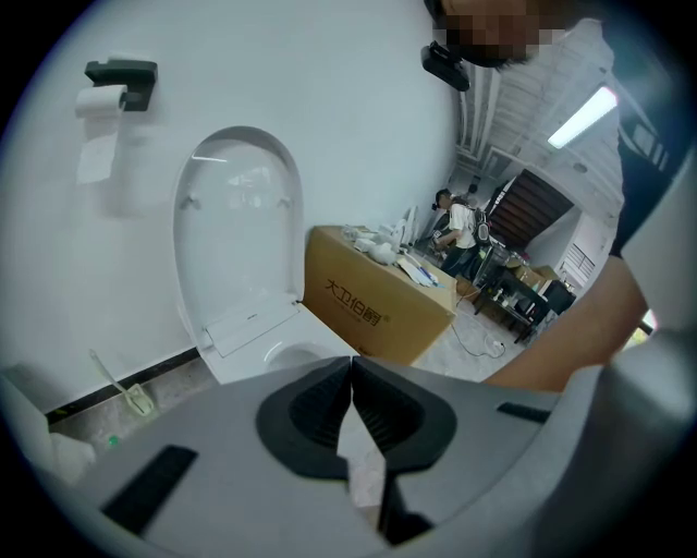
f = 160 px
**I'm trying to figure out if point (415, 233) or point (462, 251) is closer to the camera. Which? Format: JSON**
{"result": "point (462, 251)"}

**Quick sanity check: point (467, 259) more than 2.5 feet out from the camera? Format: JSON**
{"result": true}

**What's the depth of point (475, 367) in this frame? In feet, please. Format: JSON**
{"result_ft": 4.3}

**Between point (254, 329) and point (347, 361), which is further from where the shot was taken? Format: JSON**
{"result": "point (254, 329)"}

